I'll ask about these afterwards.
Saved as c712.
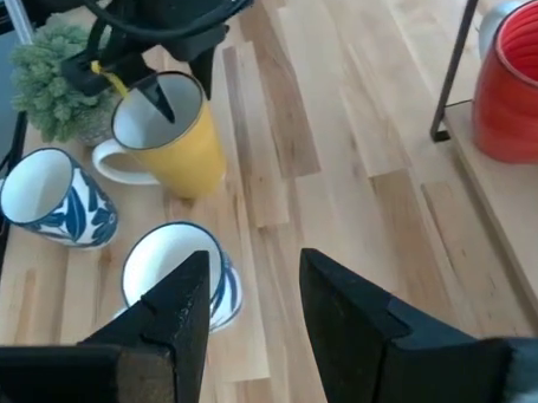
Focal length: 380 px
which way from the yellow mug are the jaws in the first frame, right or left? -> right
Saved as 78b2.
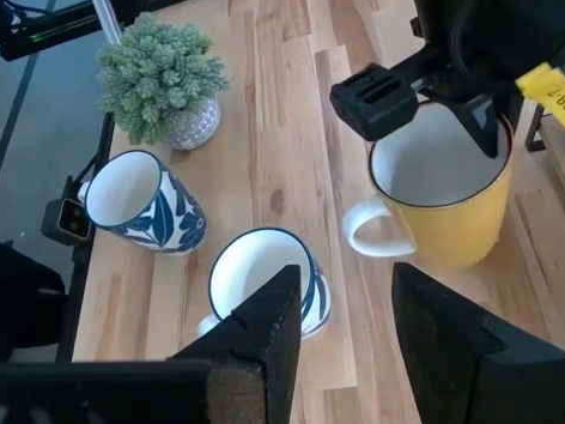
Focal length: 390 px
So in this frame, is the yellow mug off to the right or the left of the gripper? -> right
